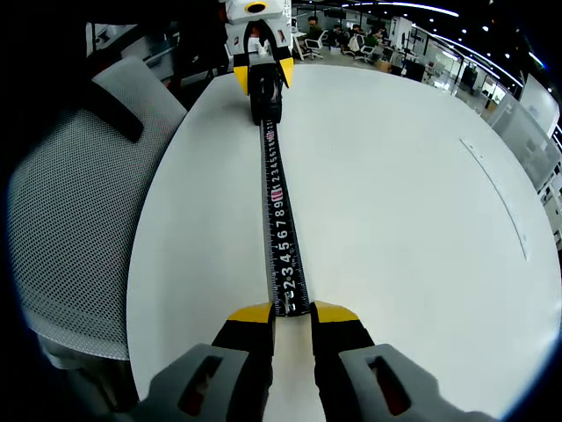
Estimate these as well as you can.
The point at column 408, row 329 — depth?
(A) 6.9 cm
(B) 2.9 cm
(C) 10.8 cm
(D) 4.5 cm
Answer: (C) 10.8 cm
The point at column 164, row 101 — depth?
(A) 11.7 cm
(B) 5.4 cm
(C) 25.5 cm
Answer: (C) 25.5 cm
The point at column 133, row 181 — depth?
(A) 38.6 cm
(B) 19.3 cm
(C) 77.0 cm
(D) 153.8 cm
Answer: (B) 19.3 cm
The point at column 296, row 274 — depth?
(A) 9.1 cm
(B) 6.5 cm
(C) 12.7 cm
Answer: (C) 12.7 cm
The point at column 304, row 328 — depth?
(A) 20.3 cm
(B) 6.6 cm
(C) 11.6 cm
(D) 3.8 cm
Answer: (C) 11.6 cm
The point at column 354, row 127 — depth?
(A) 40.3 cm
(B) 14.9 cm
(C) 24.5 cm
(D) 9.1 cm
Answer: (C) 24.5 cm
